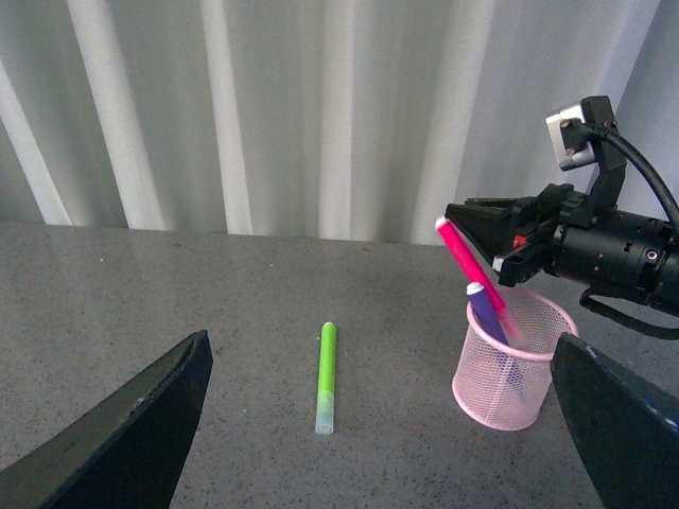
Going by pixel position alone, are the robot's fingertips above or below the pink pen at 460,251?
The robot's fingertips appear below the pink pen at 460,251 in the photo.
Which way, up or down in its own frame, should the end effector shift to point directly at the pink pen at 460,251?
It's down.
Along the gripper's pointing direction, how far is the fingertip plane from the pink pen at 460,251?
I'd say 21 centimetres.
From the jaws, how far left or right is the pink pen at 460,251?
9 centimetres right, roughly.
